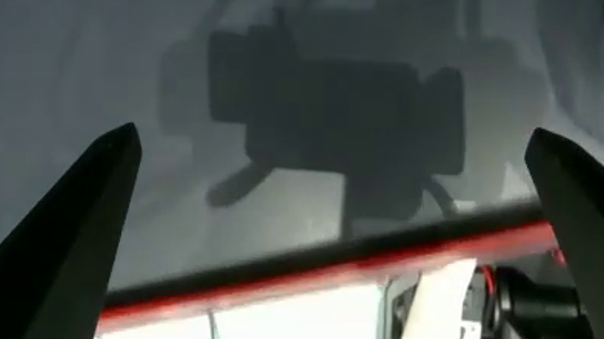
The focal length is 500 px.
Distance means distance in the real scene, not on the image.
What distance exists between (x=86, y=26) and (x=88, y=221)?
0.124 m

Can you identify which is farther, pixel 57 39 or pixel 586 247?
pixel 57 39

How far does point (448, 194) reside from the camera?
0.184 m

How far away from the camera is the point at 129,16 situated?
0.191 metres

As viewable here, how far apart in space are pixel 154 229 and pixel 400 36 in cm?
12.1

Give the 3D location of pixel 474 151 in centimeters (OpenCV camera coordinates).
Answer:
(6.1, -0.7, 18.0)

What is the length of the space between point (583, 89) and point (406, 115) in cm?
5.9

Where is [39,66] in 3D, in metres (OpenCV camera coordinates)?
(-0.104, -0.041, 0.200)

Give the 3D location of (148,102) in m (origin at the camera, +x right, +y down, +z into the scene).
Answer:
(-0.059, -0.026, 0.196)

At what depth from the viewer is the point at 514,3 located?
170 millimetres

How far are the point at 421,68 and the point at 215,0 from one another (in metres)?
0.079

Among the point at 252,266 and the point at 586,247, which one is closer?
the point at 586,247

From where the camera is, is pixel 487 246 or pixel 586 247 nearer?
pixel 586 247

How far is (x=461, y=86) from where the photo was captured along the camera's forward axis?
17.8cm

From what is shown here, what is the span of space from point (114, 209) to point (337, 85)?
0.098 m

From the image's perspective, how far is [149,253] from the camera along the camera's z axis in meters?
0.206

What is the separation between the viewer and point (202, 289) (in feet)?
0.681

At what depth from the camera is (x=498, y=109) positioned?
6.94 inches

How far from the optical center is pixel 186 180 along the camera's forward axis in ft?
0.652

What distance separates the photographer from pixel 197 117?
194 millimetres

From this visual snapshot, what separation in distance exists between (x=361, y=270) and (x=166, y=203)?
81 millimetres
